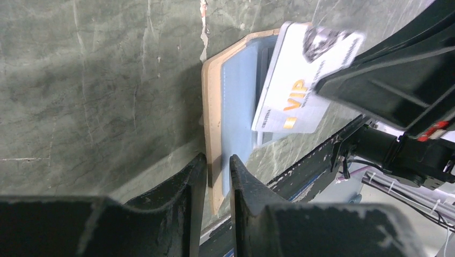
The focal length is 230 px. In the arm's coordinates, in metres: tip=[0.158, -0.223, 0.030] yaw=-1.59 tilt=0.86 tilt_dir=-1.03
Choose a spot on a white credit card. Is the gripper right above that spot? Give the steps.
White credit card: at (298, 81)
Where the gripper would land: (192, 141)
Gap right in the picture ≈ 0.066 m
Gap up in the picture ≈ 0.040 m
Picture right, in the arm's axes = (cos(yaw), sin(yaw)) = (cos(-1.59), sin(-1.59)) = (-0.019, -1.000)
Picture up, in the arm's axes = (-sin(yaw), cos(yaw)) = (1.000, -0.019)
Move = gap right × picture right + gap up × picture up = 0.066 × (-0.019, -1.000) + 0.040 × (1.000, -0.019) = (0.039, -0.067) m
New position = tip + move = (0.158, -0.223) + (0.039, -0.067) = (0.197, -0.290) m
Distance to move = √(0.039² + (-0.067)²) = 0.078 m
Lined up (within 0.02 m)? 0.078 ≥ 0.02, so no
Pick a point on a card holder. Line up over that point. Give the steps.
Card holder: at (236, 96)
Where the gripper would land: (192, 141)
Gap right in the picture ≈ 0.014 m
Gap up in the picture ≈ 0.038 m
Picture right, in the arm's axes = (cos(yaw), sin(yaw)) = (cos(-1.59), sin(-1.59)) = (-0.019, -1.000)
Picture up, in the arm's axes = (-sin(yaw), cos(yaw)) = (1.000, -0.019)
Move = gap right × picture right + gap up × picture up = 0.014 × (-0.019, -1.000) + 0.038 × (1.000, -0.019) = (0.038, -0.015) m
New position = tip + move = (0.158, -0.223) + (0.038, -0.015) = (0.196, -0.238) m
Distance to move = √(0.038² + (-0.015)²) = 0.041 m
Lined up to begin with (within 0.02 m)? 0.041 ≥ 0.02, so no
